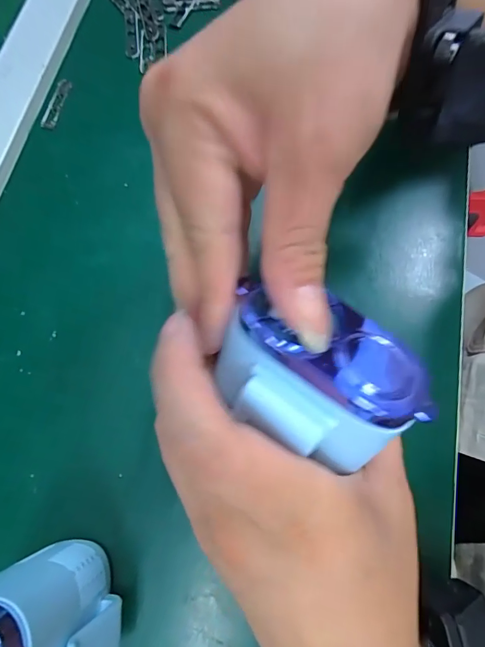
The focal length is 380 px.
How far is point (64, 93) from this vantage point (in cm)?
26.8

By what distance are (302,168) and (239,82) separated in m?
0.029

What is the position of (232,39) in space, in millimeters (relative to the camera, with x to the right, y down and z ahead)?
(-3, -78, 104)

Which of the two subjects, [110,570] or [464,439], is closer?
[110,570]

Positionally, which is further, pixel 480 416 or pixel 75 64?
pixel 75 64

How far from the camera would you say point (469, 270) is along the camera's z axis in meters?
0.455

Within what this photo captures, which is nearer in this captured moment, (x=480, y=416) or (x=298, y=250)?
(x=298, y=250)

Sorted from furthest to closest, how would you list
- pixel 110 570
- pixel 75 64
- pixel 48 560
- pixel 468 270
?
pixel 468 270 → pixel 75 64 → pixel 110 570 → pixel 48 560

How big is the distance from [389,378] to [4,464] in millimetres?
197

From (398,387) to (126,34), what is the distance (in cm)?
31.9

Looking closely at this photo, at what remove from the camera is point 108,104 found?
265 millimetres

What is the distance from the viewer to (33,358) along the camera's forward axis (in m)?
0.214

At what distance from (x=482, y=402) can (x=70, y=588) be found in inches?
7.93

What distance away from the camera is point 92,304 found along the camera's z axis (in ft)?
0.737

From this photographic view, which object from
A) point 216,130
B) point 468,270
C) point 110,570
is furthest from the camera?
point 468,270

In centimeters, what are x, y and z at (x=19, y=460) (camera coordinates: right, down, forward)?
(-11.7, 7.2, 19.8)

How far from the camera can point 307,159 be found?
0.107 metres

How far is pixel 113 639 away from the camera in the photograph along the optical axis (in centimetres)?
15.1

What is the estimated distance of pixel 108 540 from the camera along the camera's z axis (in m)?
0.186

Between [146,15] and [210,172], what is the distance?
267mm

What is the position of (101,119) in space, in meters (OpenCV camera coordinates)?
(-0.098, -0.141, 0.262)

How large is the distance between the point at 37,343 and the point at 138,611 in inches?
5.78

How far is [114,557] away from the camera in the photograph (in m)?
0.183
